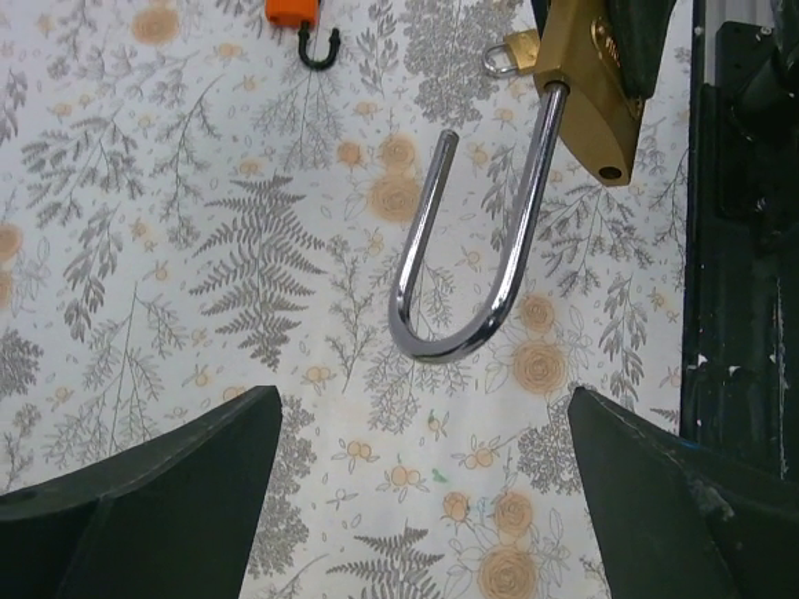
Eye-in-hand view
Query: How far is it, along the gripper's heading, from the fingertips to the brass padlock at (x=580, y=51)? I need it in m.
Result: 0.072
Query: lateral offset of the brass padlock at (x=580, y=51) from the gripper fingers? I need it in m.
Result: 0.042 right
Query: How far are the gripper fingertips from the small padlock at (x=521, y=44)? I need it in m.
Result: 0.420
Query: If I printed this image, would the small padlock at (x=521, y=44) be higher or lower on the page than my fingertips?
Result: higher
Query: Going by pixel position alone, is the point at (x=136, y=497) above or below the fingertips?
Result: below
